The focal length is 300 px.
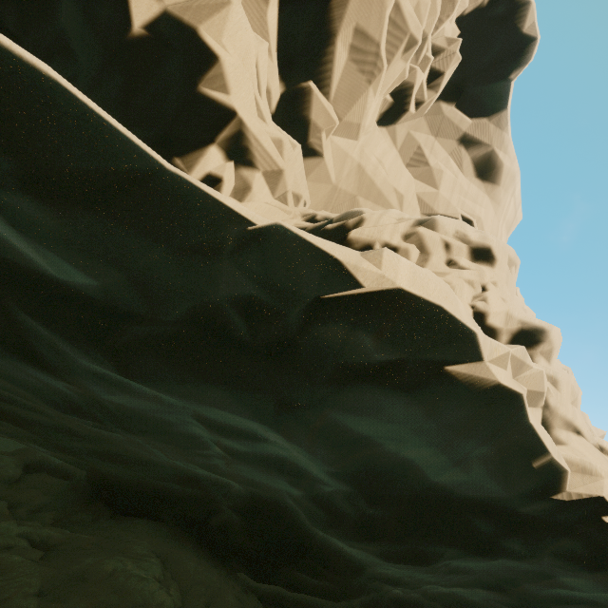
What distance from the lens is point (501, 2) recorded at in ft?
57.9

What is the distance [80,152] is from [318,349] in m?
2.57

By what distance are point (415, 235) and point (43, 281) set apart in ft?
24.4

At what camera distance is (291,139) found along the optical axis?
1055 cm

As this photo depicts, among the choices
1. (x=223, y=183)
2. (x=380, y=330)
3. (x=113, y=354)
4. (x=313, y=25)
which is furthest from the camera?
(x=313, y=25)

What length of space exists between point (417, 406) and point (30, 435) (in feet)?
28.2

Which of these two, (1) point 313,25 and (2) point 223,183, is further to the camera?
(1) point 313,25

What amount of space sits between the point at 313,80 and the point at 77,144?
1318 centimetres

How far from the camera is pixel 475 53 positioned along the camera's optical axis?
18.2 m

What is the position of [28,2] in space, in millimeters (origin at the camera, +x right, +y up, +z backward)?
(-7114, 7802, -7863)

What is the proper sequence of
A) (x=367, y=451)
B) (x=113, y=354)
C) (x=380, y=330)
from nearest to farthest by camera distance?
(x=380, y=330)
(x=113, y=354)
(x=367, y=451)

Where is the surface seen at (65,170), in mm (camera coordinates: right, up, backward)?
(-1761, 984, -2240)

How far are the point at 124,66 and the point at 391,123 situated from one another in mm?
14437

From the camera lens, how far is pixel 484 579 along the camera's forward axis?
7.08 metres

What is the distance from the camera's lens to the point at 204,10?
787 centimetres

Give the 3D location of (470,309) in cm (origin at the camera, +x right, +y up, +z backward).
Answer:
(342, -11, -624)

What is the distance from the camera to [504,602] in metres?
7.30

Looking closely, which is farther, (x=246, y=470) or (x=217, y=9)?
(x=217, y=9)

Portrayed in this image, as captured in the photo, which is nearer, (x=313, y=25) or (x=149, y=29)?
(x=149, y=29)

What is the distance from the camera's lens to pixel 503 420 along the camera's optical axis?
4094 millimetres

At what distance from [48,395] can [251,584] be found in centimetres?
1269

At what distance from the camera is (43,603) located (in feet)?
16.1

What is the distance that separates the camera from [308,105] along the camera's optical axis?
12523mm
